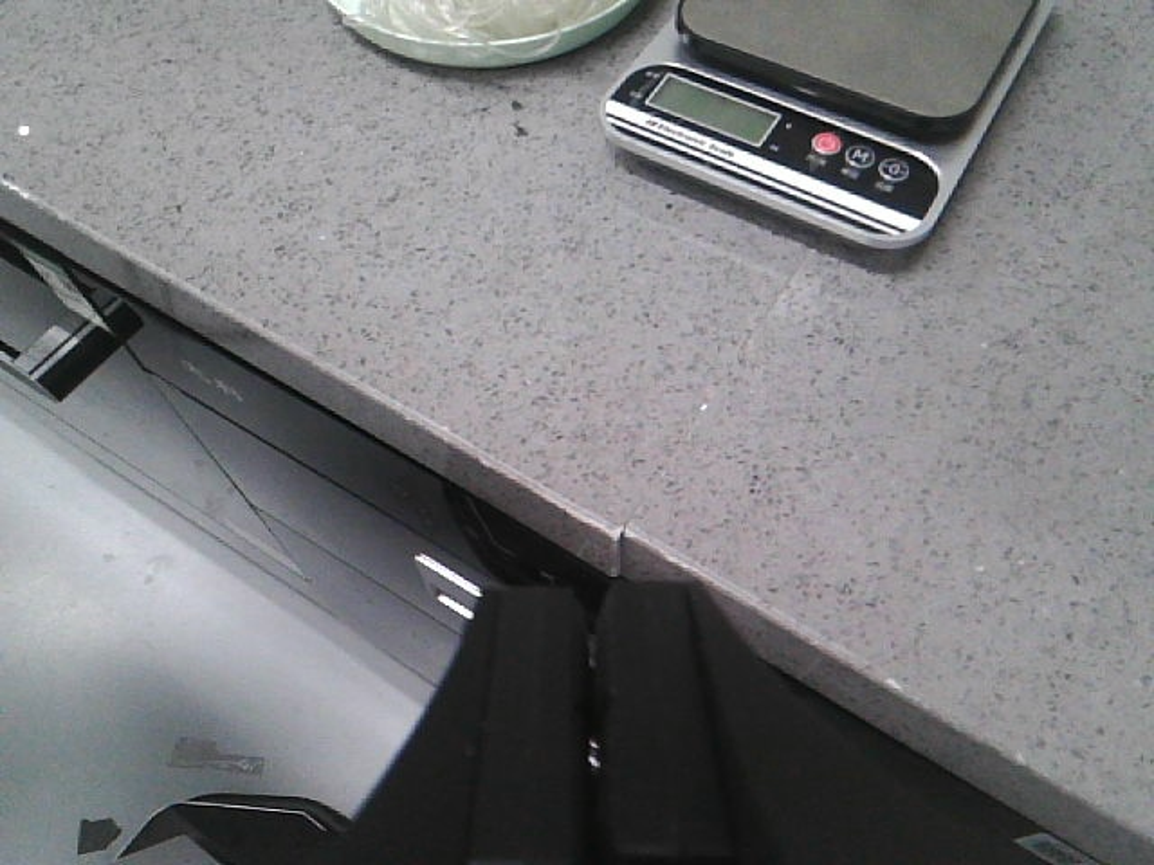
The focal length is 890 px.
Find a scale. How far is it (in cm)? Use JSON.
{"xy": [842, 116], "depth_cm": 37.4}
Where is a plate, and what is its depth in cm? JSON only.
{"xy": [446, 53], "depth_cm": 41.3}
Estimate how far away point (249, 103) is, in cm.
42.1
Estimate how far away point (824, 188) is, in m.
0.35
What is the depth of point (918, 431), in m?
0.32
